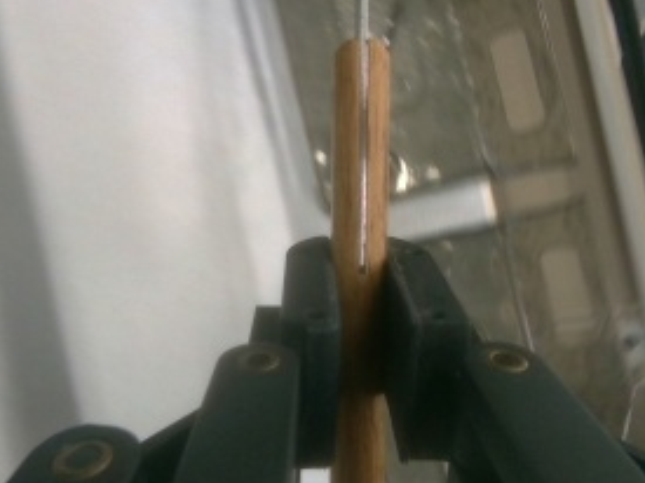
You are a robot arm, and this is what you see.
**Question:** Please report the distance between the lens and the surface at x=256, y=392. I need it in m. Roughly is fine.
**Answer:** Its depth is about 0.06 metres.

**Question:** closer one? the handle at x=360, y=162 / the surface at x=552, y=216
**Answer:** The handle at x=360, y=162 is the nearer one.

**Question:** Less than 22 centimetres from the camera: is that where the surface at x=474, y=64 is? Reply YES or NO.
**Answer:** NO

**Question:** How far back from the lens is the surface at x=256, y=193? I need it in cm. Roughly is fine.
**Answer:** It's roughly 20 centimetres from the lens.

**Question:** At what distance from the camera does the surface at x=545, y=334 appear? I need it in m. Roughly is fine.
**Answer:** It's roughly 0.43 metres from the lens.

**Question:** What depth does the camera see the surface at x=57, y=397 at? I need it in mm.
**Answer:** 122 millimetres or so.

